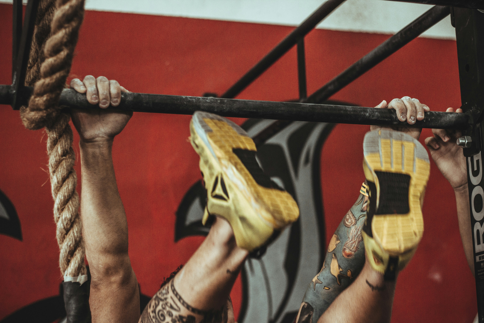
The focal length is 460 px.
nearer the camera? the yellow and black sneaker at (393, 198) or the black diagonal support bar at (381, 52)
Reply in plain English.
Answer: The yellow and black sneaker sits closer.
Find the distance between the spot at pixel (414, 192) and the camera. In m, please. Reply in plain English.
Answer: Its depth is about 0.884 meters.
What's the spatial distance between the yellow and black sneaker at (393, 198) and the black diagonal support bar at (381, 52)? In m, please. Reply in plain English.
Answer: Estimated: 0.481 meters.
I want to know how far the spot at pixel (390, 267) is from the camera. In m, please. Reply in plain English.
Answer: 0.817 meters from the camera.
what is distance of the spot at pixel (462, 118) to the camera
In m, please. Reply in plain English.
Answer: The spot at pixel (462, 118) sits about 1.008 meters away.
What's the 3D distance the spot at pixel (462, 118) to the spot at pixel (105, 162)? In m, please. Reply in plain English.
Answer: About 0.774 meters, straight-line.
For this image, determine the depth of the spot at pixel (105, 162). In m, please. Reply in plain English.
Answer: The camera is 0.984 meters from the spot at pixel (105, 162).
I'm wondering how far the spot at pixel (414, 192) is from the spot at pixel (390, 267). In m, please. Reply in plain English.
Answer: roughly 0.159 meters
